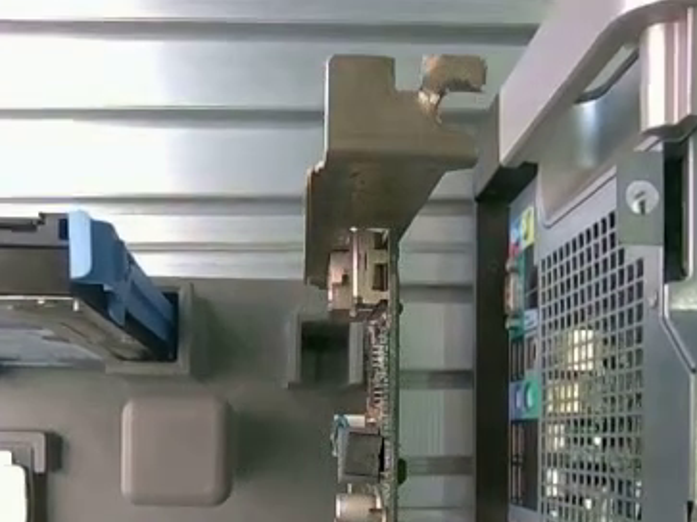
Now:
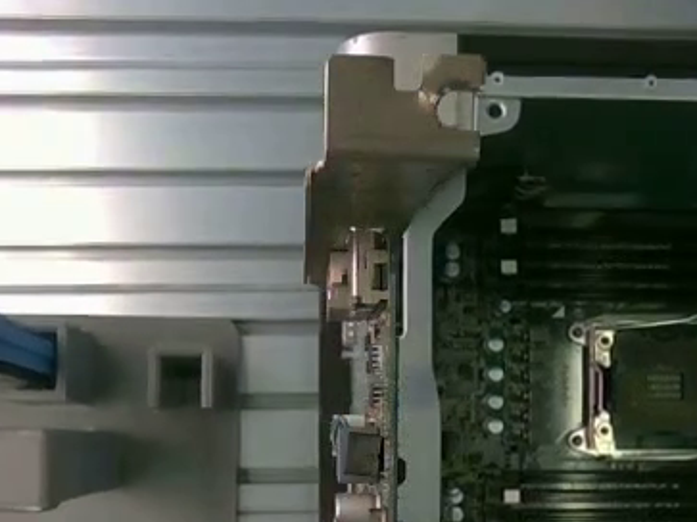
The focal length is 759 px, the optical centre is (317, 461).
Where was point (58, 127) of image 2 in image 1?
[165, 59]
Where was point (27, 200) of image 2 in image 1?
[129, 144]
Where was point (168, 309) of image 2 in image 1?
[293, 272]
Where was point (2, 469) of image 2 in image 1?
[170, 450]
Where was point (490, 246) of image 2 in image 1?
hidden
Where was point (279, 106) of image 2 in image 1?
[422, 36]
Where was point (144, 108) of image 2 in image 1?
[266, 38]
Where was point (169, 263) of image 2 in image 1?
[295, 219]
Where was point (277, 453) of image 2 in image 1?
[419, 440]
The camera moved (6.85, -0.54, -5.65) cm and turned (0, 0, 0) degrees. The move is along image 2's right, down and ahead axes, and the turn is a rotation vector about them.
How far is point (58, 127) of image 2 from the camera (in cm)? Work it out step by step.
Same point in image 1: (165, 59)
Lens distortion: small
Corrected for the turn = (165, 59) rotated by (0, 0, 0) degrees = (165, 59)
Shift in x = 165 − 58 = 107 px
Pixels from centre = 165 − 317 = -152 px
Depth = (focal length × move right − pixels from centre × move ahead) ÷ shift = (759 × 6.85 − (-152) × (-5.65)) ÷ 107 = (5199.15 − 858.8) ÷ 107 = 4340.35 ÷ 107 = 40.6 cm
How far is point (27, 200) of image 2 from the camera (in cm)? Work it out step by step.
Same point in image 1: (129, 144)
Lens distortion: small
Corrected for the turn = (129, 144) rotated by (0, 0, 0) degrees = (129, 144)
Shift in x = 129 − 27 = 102 px
Pixels from centre = 129 − 317 = -188 px
Depth = (focal length × move right − pixels from centre × move ahead) ÷ shift = (759 × 6.85 − (-188) × (-5.65)) ÷ 102 = (5199.15 − 1062.2) ÷ 102 = 4136.95 ÷ 102 = 40.6 cm
